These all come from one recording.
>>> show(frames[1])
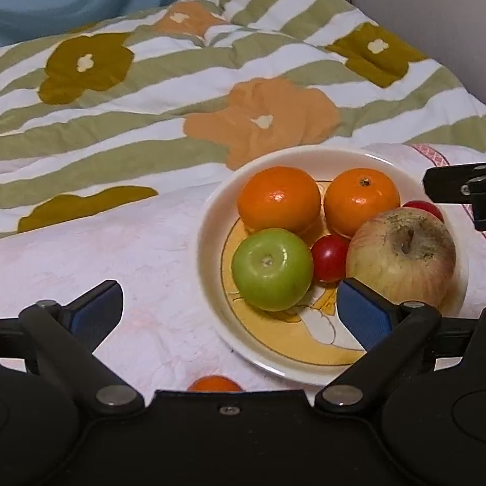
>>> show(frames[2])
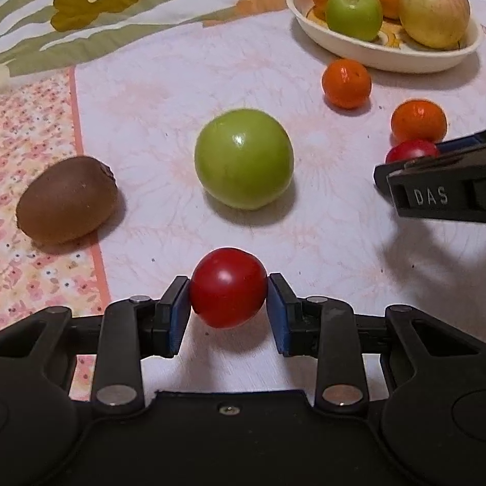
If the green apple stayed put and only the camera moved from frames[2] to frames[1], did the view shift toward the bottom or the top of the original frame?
The top
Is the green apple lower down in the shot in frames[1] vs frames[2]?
Yes
